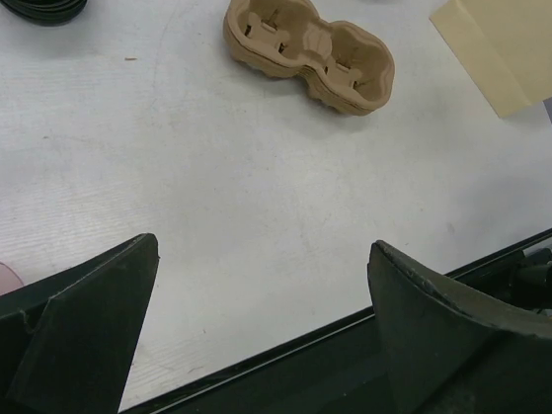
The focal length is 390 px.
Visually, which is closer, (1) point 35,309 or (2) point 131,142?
(1) point 35,309

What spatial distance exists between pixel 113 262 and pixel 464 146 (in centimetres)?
61.1

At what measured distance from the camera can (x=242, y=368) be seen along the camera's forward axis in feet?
1.335

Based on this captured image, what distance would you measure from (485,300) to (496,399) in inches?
1.13

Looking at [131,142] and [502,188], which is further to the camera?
[502,188]

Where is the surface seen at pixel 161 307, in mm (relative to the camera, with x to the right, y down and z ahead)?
(-114, 100, 386)

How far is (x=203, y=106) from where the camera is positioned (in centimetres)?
44.5

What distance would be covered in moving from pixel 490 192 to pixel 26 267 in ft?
2.054

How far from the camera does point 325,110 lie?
0.512m

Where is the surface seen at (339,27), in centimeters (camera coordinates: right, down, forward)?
(7.7, -21.8, 46.5)

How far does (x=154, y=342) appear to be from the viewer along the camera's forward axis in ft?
1.239

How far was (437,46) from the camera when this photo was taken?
62.7cm

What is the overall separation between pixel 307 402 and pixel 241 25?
0.426 m

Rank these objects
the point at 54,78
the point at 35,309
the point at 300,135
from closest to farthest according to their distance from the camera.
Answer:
the point at 35,309
the point at 54,78
the point at 300,135

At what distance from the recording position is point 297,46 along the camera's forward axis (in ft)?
1.470

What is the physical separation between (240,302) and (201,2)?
362 millimetres

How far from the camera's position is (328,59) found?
498mm

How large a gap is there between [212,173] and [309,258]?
150 millimetres

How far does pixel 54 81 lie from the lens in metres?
0.386

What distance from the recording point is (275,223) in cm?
45.2

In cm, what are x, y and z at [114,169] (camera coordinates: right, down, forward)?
(-16.5, -3.8, 39.3)

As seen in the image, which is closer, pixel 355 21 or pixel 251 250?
pixel 251 250

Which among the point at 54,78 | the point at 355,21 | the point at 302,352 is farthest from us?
the point at 355,21
